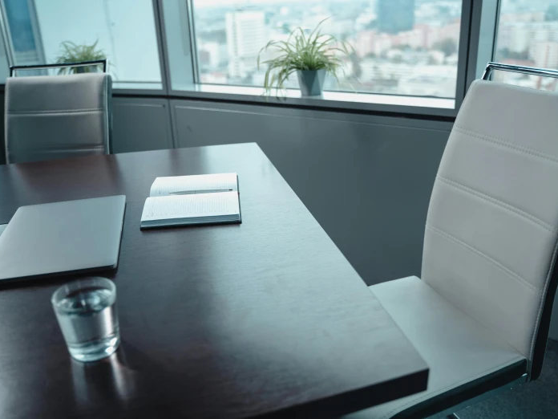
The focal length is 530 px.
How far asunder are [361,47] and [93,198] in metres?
1.38

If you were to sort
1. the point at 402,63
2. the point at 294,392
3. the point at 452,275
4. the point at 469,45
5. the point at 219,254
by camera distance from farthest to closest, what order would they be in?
the point at 402,63, the point at 469,45, the point at 452,275, the point at 219,254, the point at 294,392

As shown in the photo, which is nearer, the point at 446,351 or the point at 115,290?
the point at 115,290

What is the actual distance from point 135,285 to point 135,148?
199 centimetres

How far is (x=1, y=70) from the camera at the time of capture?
3.05m

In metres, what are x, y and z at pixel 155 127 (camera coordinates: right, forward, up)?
(-0.62, 2.65, 0.42)

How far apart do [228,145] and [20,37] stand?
2047mm

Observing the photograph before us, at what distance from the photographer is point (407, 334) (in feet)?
3.65

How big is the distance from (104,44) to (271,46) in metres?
1.05

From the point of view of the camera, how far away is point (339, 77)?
2.26m

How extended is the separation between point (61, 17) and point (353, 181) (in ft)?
6.36

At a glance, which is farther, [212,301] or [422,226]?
[422,226]

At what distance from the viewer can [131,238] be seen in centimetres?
103

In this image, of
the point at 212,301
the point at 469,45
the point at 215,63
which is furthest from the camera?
the point at 215,63

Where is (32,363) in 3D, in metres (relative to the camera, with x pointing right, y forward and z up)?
(-0.32, 0.68, -0.20)

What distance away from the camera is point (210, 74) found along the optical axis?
267 centimetres

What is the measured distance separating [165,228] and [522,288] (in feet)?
2.33

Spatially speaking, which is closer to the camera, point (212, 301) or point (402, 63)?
point (212, 301)

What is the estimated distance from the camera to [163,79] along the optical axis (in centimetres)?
256

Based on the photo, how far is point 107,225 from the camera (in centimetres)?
107

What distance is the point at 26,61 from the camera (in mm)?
3069

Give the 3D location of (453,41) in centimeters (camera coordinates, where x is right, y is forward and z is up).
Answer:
(63, 194, 61)

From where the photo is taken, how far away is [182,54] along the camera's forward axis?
262 cm
